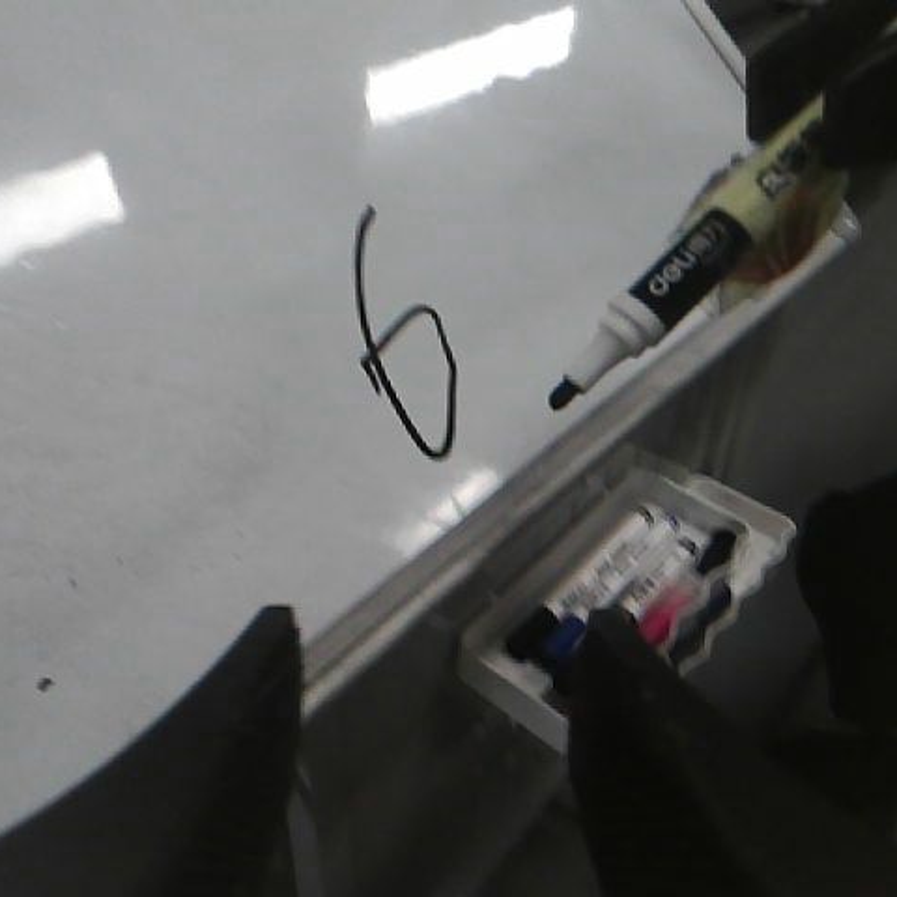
Q1. does the gripper need to shift right to line up with the marker at [671, 281]
(Y/N)
A1. Y.

Q2. Self-check: in my camera frame, up or down to aim at the marker at [671, 281]?
A2. Nudge it up.

Q3. Along the line the hand is pointing, how far ahead of the fingertips does the marker at [671, 281] lie?
A3. 0.099 meters from the fingertips.

